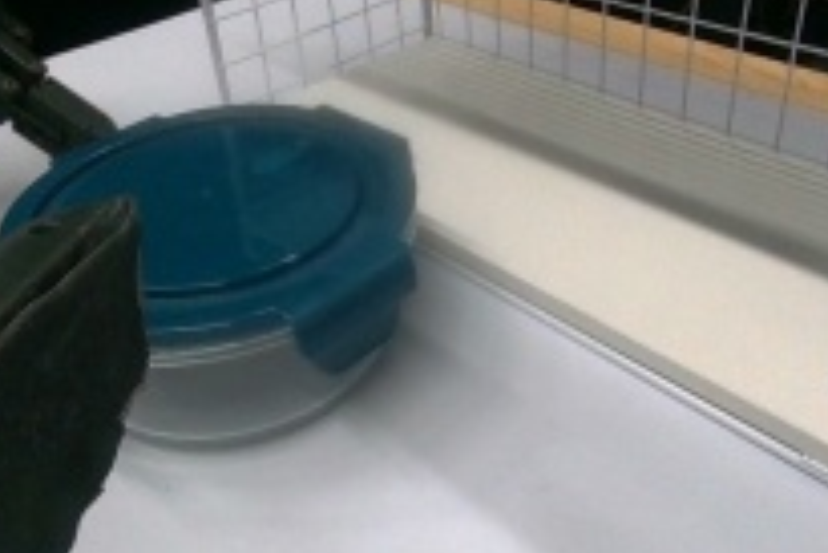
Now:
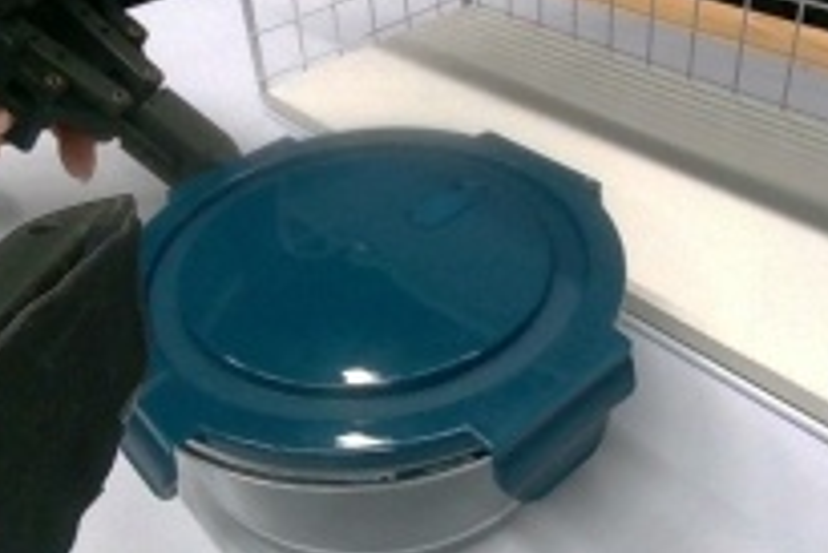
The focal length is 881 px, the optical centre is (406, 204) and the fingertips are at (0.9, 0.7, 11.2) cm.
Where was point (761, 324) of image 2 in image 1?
[706, 340]
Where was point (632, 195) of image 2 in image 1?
[584, 218]
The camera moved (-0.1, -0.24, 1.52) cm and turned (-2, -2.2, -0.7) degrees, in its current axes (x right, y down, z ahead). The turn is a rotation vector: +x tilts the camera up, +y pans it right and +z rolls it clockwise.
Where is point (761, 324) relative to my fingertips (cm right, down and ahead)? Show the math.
In image 1: (706, 340)
Lens distortion: small
Without the rotation = (706, 340) rotated by (2, 2.2, 0.7) degrees = (741, 314)
Parallax in x = 741 - 761 = -20 px
Pixels from centre = 741 - 406 = 335 px
Depth = (focal length · move right - pixels from centre · move ahead) / parallax = (881 · (-0.1) - 335 · 1.52) / (-20) = (-88.1 - 509.2) / (-20) = -597.3 / (-20) = 29.9 cm
Right of the camera = (x - centre x) · depth / focal length = (761 - 406) · 29.9 / 881 = 12.0 cm
Down from the camera = (y - centre y) · depth / focal length = (324 - 204) · 29.9 / 881 = 4.1 cm
From the fingertips = (right, down, depth) - fingertips = (12.0, 4.1, 29.9) - (0.9, 0.7, 11.2) = (11.1, 3.4, 18.7) cm
If I closed now, would that point be between the fingertips? no
